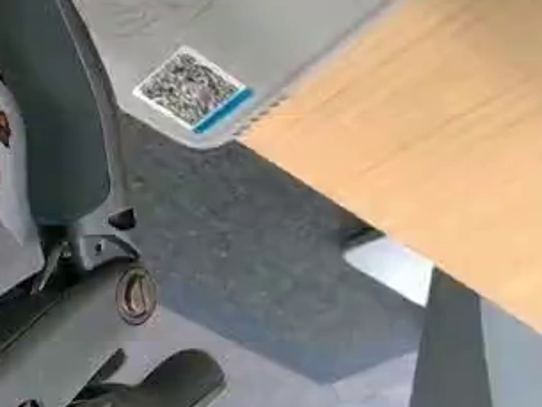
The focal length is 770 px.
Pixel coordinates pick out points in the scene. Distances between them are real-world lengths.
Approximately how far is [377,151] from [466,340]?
1.099 meters

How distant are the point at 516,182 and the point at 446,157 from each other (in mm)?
28

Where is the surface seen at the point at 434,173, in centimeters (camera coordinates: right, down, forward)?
(5.2, -1.1, 27.7)

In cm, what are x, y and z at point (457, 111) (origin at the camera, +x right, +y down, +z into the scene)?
(5.5, -2.9, 25.4)

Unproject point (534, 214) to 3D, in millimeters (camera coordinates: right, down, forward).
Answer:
(89, 3, 299)

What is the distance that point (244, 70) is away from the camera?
20.1cm

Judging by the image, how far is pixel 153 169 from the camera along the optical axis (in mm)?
1400

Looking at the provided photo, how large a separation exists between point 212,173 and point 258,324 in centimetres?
53.1

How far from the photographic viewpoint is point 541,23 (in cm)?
22.8

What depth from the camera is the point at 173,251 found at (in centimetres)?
159.3

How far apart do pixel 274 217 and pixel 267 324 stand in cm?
39.1

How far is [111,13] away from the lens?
0.184 m

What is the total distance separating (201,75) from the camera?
201mm

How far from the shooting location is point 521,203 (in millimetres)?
294

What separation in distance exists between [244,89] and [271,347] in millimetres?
1736

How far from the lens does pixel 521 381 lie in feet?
4.342

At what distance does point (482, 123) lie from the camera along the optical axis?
10.21 inches

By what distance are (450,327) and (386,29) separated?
1.169 m
